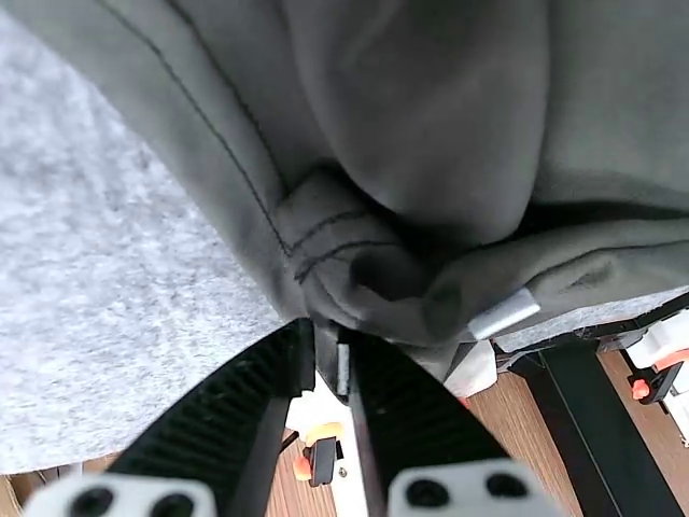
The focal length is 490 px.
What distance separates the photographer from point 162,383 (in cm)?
18.8

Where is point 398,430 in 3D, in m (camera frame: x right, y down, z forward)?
(0.012, 0.032, 0.090)

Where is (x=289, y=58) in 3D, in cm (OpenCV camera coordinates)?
(-0.8, -3.5, 8.8)

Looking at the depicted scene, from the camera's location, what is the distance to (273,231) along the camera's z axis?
121mm

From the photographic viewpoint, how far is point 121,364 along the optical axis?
0.544ft

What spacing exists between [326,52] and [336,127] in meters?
0.017

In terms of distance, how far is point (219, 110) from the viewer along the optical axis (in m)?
0.092

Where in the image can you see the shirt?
[431,139]

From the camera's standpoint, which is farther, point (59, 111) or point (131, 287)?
point (131, 287)

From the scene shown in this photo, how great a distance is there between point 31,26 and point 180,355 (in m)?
0.122

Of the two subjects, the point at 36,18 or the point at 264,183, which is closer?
the point at 36,18

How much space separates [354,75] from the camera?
9.1 cm

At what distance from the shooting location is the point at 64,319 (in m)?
0.136

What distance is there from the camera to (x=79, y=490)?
72 mm

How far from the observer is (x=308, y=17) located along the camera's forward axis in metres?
0.082

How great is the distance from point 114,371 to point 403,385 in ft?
0.366

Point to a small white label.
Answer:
(501, 316)

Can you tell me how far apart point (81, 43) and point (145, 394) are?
0.148 m

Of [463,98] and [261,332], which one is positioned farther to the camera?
[261,332]
